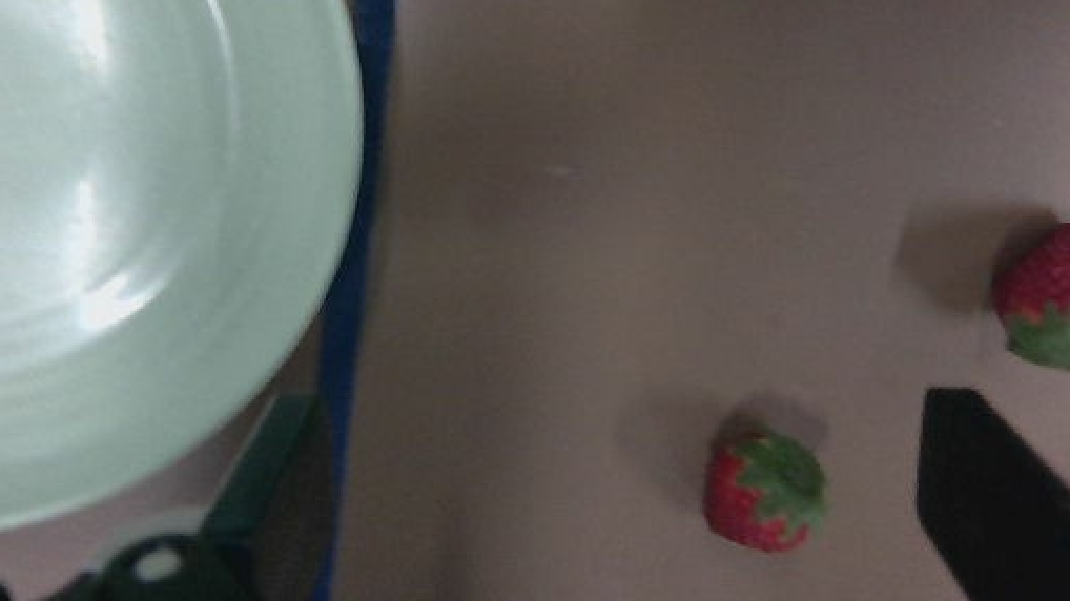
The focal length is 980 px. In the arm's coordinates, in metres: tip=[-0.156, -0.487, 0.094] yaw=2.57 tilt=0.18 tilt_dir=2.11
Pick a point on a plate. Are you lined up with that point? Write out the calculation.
Plate: at (110, 87)
Spot straight below the gripper: (545, 228)
Gap right in the image ≈ -0.097 m
Gap up in the image ≈ 0.042 m
Image right, in the arm's axes = (cos(yaw), sin(yaw)) = (cos(2.57), sin(2.57)) = (-0.841, 0.541)
Image up, in the arm's axes = (-sin(yaw), cos(yaw)) = (-0.541, -0.841)
Move = gap right · image right + gap up · image up = -0.097 · (-0.841, 0.541) + 0.042 · (-0.541, -0.841) = (0.059, -0.088) m
Goal = tip + move = (-0.156, -0.487) + (0.059, -0.088) = (-0.097, -0.575) m
Distance to move = √(0.059² + (-0.088)²) = 0.106 m
Lined up (within 0.02 m)? 0.106 ≥ 0.02, so no
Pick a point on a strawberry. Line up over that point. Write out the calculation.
Strawberry: at (1060, 301)
Spot straight below the gripper: (545, 228)
Gap right in the image ≈ 0.132 m
Gap up in the image ≈ -0.023 m
Image right, in the arm's axes = (cos(yaw), sin(yaw)) = (cos(2.57), sin(2.57)) = (-0.841, 0.541)
Image up, in the arm's axes = (-sin(yaw), cos(yaw)) = (-0.541, -0.841)
Move = gap right · image right + gap up · image up = 0.132 · (-0.841, 0.541) + (-0.023) · (-0.541, -0.841) = (-0.099, 0.091) m
Goal = tip + move = (-0.156, -0.487) + (-0.099, 0.091) = (-0.255, -0.396) m
Distance to move = √((-0.099)² + 0.091²) = 0.134 m
Lined up already (within 0.02 m)? 0.134 ≥ 0.02, so no
